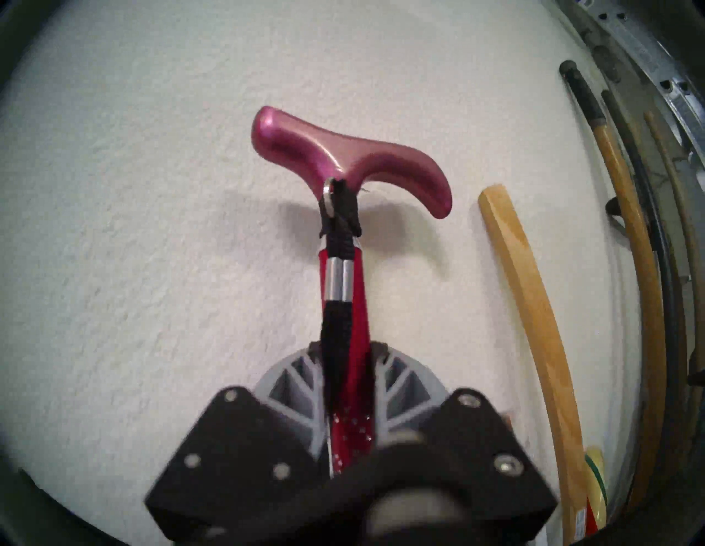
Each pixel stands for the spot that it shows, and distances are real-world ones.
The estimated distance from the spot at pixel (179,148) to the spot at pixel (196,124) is 0.7 inches.
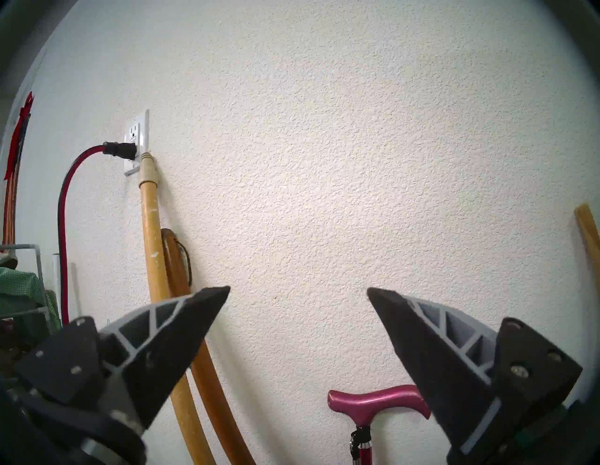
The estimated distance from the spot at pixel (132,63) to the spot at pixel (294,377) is 27.1 inches.
